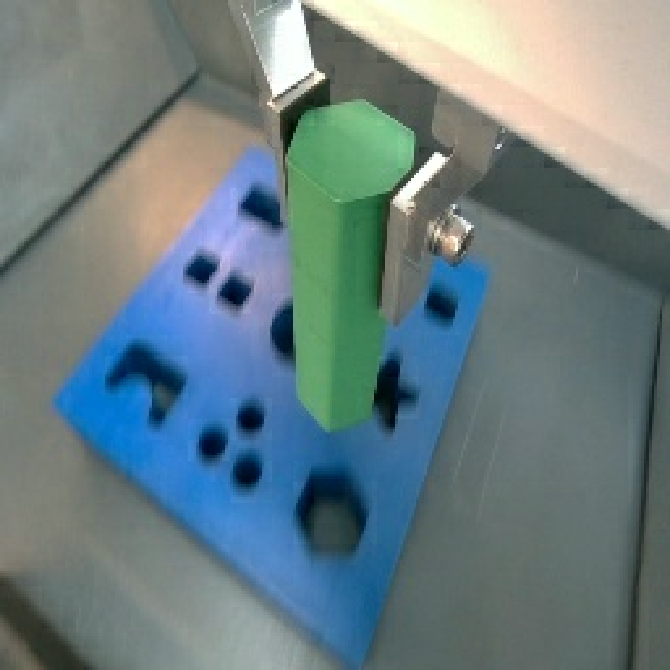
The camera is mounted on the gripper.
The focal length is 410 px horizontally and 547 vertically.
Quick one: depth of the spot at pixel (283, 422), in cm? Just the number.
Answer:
25.9
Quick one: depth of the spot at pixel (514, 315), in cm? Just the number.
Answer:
35.7
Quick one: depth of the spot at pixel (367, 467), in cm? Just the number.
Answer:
24.8
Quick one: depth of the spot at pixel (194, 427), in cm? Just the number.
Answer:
25.7
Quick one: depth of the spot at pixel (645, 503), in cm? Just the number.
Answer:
28.8
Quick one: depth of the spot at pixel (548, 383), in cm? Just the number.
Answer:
32.9
